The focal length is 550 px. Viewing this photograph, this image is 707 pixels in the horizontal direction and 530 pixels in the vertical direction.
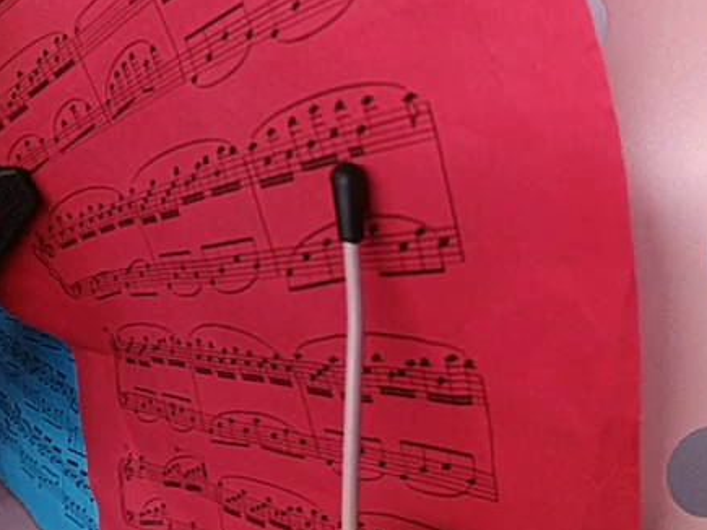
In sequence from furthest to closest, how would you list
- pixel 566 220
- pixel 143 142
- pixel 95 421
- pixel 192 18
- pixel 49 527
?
1. pixel 49 527
2. pixel 95 421
3. pixel 143 142
4. pixel 192 18
5. pixel 566 220

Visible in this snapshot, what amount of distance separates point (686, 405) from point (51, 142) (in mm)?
171

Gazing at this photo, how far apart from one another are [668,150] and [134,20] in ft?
0.393

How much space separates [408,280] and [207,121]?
0.058 metres

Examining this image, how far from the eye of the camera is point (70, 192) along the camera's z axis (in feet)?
0.484

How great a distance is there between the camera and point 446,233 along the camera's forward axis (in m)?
0.099

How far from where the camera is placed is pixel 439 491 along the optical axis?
0.359 ft

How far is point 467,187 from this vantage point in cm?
9.4

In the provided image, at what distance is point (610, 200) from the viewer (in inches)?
3.20

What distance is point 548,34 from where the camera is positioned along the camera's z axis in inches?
3.07

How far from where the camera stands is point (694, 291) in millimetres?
89

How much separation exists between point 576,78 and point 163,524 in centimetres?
18.7

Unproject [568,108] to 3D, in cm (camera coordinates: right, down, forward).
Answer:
(3.4, -2.5, 8.0)

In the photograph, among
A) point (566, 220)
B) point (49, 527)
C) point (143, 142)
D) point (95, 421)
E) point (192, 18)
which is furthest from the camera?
point (49, 527)

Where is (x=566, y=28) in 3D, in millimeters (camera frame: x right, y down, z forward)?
(33, -37, 76)

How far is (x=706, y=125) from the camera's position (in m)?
0.087

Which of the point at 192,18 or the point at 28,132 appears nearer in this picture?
the point at 192,18

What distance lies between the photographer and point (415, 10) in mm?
88

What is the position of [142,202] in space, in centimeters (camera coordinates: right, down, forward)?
(-5.6, -1.7, 13.9)

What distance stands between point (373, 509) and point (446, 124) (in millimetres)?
88

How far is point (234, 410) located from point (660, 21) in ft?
0.468

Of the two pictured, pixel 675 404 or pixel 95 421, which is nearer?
pixel 675 404

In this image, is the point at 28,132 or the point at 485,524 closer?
the point at 485,524
